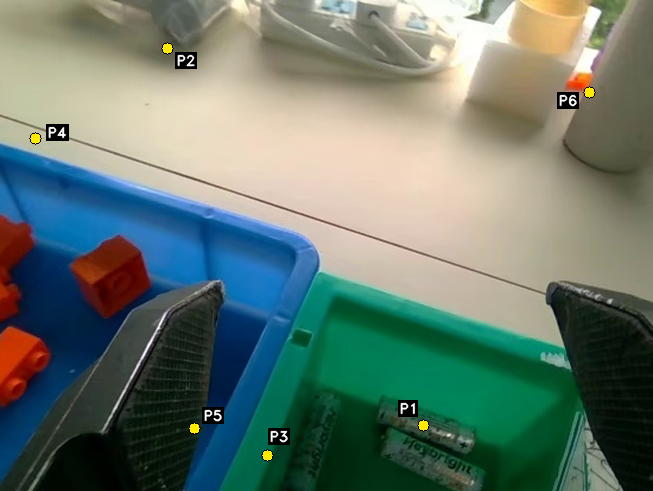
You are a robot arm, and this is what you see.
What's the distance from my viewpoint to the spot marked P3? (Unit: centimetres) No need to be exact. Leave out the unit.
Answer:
15
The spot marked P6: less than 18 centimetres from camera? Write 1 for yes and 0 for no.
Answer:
0
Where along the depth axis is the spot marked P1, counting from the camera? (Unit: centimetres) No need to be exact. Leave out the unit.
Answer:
21
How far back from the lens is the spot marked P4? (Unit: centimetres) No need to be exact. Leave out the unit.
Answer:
34
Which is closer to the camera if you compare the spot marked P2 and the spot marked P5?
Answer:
spot marked P5
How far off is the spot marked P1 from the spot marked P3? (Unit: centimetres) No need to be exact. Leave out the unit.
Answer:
9
